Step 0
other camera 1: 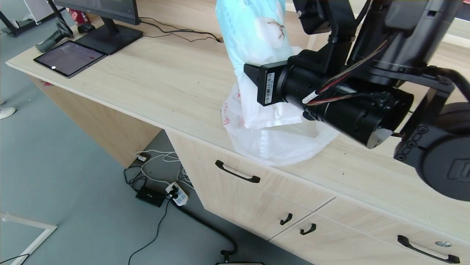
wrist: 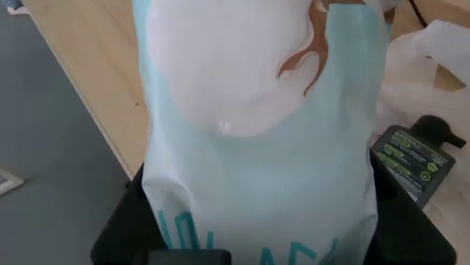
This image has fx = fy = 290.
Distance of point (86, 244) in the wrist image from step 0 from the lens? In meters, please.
1.2 m

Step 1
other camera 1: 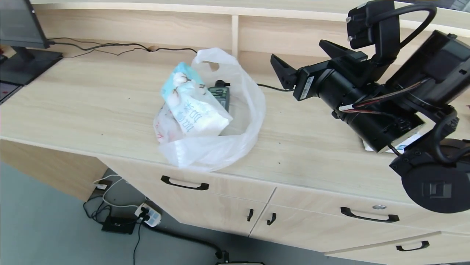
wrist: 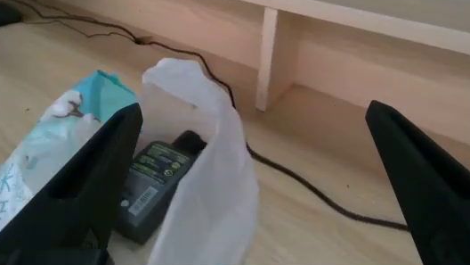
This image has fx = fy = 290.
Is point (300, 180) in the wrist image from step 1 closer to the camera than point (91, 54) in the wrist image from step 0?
yes

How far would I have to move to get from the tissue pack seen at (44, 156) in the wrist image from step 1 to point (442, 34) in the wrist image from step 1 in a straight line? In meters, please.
0.4 m

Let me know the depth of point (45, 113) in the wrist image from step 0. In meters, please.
1.6 m

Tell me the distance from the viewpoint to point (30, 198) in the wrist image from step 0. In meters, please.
1.3 m

